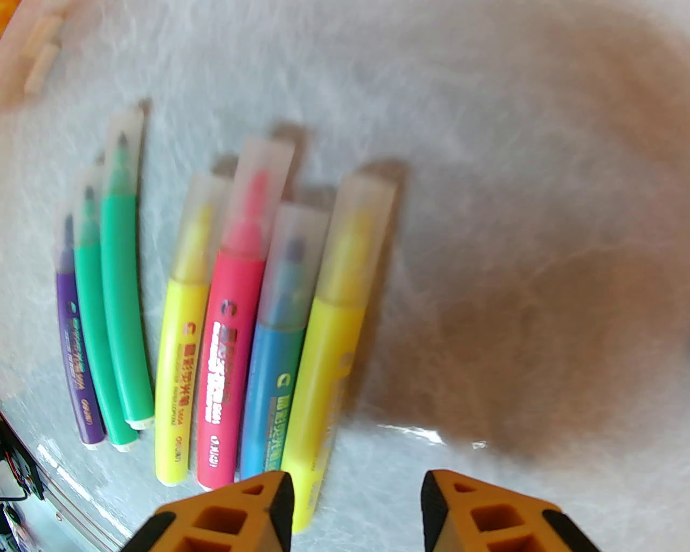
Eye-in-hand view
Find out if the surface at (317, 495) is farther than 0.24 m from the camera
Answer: nope
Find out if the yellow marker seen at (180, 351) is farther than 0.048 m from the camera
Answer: yep
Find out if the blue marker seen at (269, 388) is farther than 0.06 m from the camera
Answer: yep
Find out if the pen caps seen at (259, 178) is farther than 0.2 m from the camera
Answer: nope
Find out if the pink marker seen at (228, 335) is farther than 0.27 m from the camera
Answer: nope
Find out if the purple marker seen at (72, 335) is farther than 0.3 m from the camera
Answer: nope
